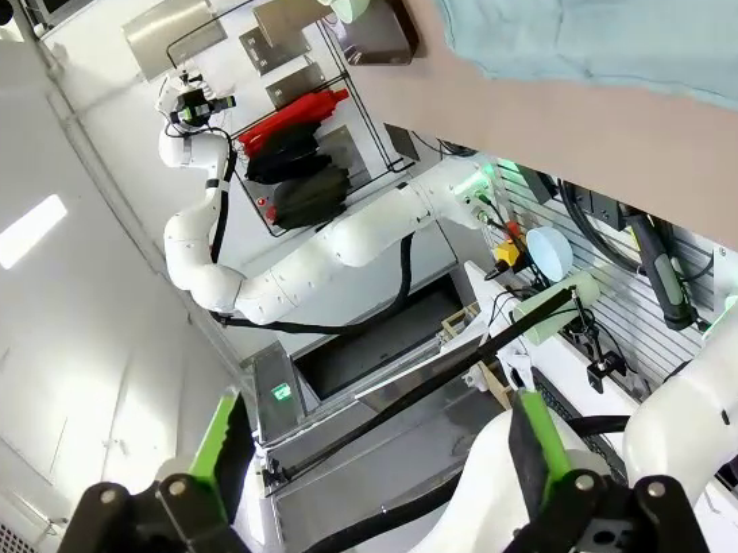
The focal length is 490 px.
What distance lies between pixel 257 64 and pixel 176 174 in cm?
123.2

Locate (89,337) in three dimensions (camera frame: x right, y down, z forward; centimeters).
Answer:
(-166.6, 37.2, 258.2)

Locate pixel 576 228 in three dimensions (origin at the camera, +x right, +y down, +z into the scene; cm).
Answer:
(37.7, -8.6, 83.2)

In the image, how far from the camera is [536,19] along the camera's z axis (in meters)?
0.364

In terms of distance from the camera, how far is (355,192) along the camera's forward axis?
472.5cm

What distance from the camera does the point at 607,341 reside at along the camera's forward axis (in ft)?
3.038

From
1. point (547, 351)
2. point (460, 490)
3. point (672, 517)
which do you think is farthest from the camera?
point (547, 351)

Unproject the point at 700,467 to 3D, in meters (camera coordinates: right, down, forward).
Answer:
(0.297, 0.173, 0.344)

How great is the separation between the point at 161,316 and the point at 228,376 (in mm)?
1124

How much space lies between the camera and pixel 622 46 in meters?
0.276

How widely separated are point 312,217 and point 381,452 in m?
2.326

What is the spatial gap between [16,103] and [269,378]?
11.576 ft

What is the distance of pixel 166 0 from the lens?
3440mm

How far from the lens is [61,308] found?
7.981ft

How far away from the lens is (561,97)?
42.8 centimetres

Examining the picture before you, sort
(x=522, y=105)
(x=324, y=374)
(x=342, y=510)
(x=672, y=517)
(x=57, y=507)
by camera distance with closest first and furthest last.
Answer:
(x=672, y=517), (x=522, y=105), (x=57, y=507), (x=342, y=510), (x=324, y=374)

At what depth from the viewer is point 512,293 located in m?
1.193

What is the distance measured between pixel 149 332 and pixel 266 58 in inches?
98.83

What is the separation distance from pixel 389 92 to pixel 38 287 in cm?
234.0

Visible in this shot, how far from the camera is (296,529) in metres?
4.125

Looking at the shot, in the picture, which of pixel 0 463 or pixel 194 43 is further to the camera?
pixel 194 43

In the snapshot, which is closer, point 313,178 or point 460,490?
point 460,490

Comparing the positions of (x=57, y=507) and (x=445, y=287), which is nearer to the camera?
(x=57, y=507)
